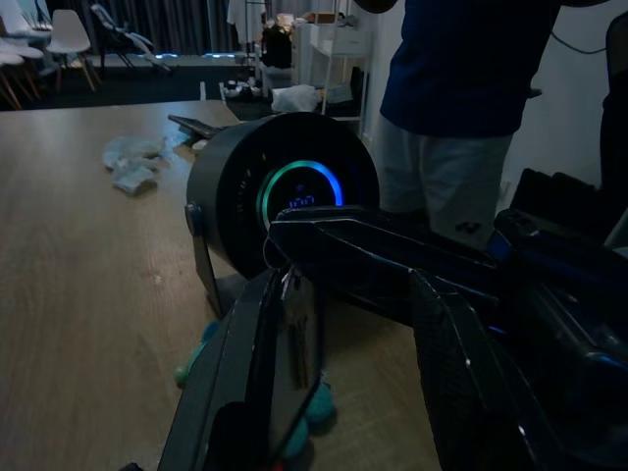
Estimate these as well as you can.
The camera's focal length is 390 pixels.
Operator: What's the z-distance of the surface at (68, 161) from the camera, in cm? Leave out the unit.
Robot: 68.6
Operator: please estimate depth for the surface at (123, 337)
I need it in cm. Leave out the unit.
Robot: 35.2
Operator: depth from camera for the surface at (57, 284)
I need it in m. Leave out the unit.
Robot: 0.411
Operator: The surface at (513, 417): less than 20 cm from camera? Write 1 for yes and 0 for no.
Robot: 1
